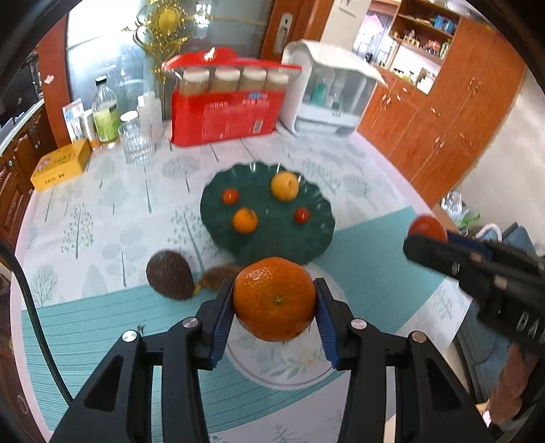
estimated depth of the point at [310, 309]: 10.1 centimeters
camera proximity the point at [121, 311] vs the point at [342, 198]: the point at [121, 311]
sensor-to-point at [224, 296] distance: 9.9 centimeters
Distance (the point at [121, 311], the point at [119, 247]): 10.8 centimeters
range the point at [342, 198] to the point at [236, 305]: 42.4 centimeters
